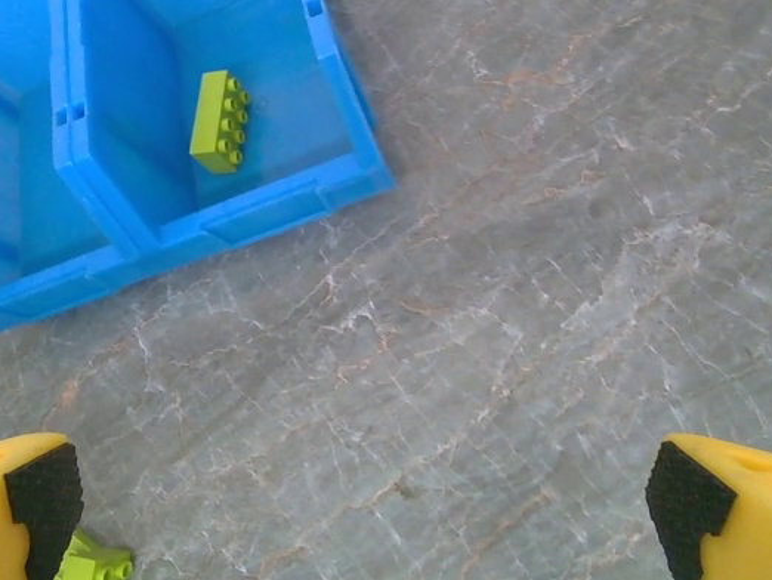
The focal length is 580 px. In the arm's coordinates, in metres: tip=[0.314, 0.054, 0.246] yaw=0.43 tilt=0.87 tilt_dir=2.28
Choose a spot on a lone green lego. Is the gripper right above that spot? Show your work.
Lone green lego: pixel (90, 579)
Where the gripper would land: (497, 465)
Offset right in the picture ~ -0.216 m
Offset up in the picture ~ -0.058 m
Picture right, in the arm's axes = (cos(yaw), sin(yaw)) = (cos(0.43), sin(0.43)) = (0.909, 0.417)
Picture up, in the arm's axes = (-sin(yaw), cos(yaw)) = (-0.417, 0.909)
Move = offset right * picture right + offset up * picture up = -0.216 * (0.909, 0.417) + (-0.058) * (-0.417, 0.909) = (-0.172, -0.143) m
Target = tip + move = (0.314, 0.054) + (-0.172, -0.143) = (0.142, -0.089) m
Length of the move = sqrt((-0.172)**2 + (-0.143)**2) = 0.224 m
Lined up (within 0.02 m)? 0.224 >= 0.02, so no
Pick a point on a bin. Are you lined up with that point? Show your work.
Bin: pixel (76, 116)
Where the gripper would land: (497, 465)
Offset right in the picture ~ -0.202 m
Offset up in the picture ~ 0.178 m
Picture right, in the arm's axes = (cos(yaw), sin(yaw)) = (cos(0.43), sin(0.43)) = (0.909, 0.417)
Picture up, in the arm's axes = (-sin(yaw), cos(yaw)) = (-0.417, 0.909)
Move = offset right * picture right + offset up * picture up = -0.202 * (0.909, 0.417) + 0.178 * (-0.417, 0.909) = (-0.258, 0.078) m
Target = tip + move = (0.314, 0.054) + (-0.258, 0.078) = (0.056, 0.132) m
Length of the move = sqrt((-0.258)**2 + 0.078**2) = 0.270 m
Lined up (within 0.02 m)? 0.270 >= 0.02, so no
